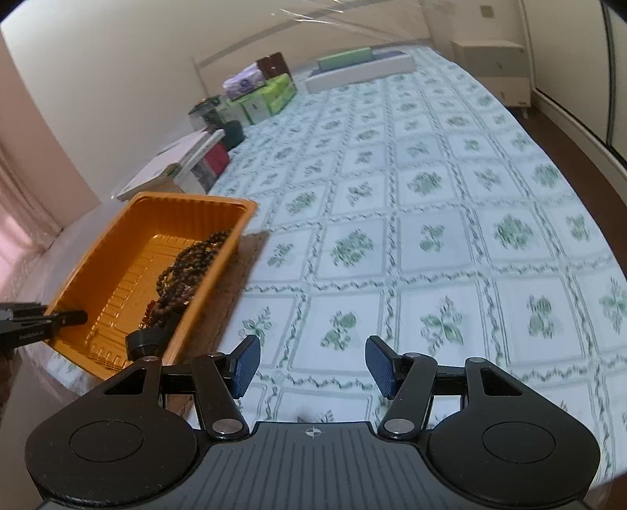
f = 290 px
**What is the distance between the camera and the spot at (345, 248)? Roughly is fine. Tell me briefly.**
Depth: 31 centimetres.

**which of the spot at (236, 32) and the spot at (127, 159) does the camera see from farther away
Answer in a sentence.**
The spot at (236, 32) is farther.

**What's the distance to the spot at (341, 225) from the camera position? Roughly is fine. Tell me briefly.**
About 34 centimetres from the camera.

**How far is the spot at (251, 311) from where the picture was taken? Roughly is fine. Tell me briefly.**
30 centimetres.

